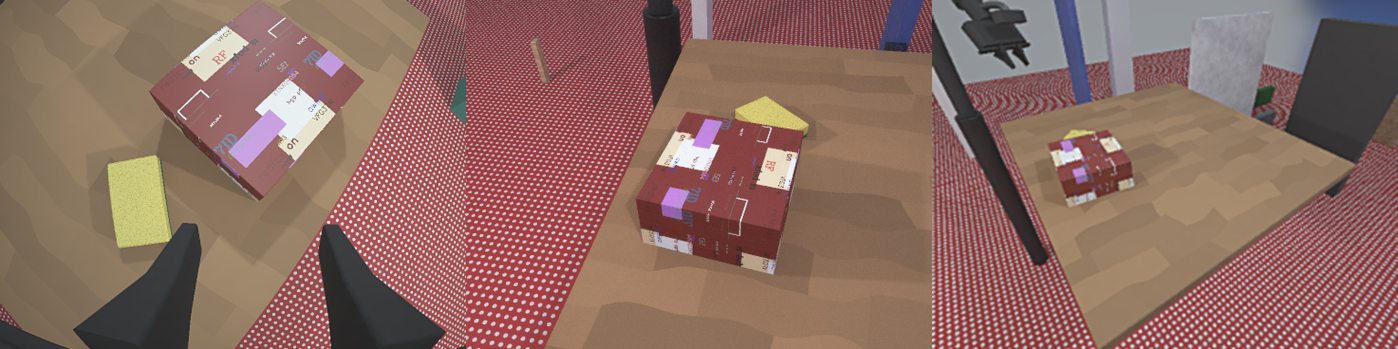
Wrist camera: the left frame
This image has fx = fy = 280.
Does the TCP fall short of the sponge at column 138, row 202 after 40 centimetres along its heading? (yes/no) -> no
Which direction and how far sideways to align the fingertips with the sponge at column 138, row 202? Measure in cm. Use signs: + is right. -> -14.8
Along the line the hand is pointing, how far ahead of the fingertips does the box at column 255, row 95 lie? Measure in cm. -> 23.1
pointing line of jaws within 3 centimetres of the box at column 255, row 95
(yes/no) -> yes
